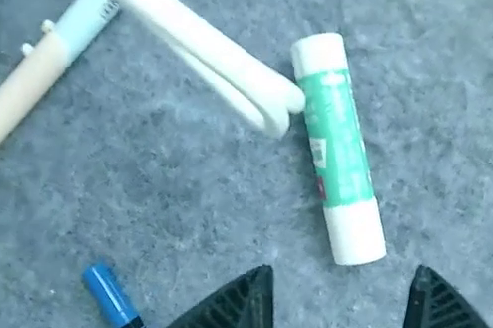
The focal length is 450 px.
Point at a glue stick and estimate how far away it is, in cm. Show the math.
Position in the image: (319, 59)
Endpoints: (314, 35), (362, 263)
Apparent size = √((362 - 314)² + (263 - 35)²) = 233 px
Actual size ≈ 8.2 cm
Depth = focal length × actual size / apparent size = 450 × 8.2 / 233 = 15.8 cm
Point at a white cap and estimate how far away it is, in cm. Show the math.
Position in the image: (355, 228)
Endpoints: (350, 205), (362, 264)
Apparent size = √((362 - 350)² + (264 - 205)²) = 60 px
Actual size ≈ 2.2 cm
Depth = focal length × actual size / apparent size = 450 × 2.2 / 60 = 16.5 cm
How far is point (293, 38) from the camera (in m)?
0.174
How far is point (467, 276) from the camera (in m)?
0.177
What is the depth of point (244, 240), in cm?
17.8
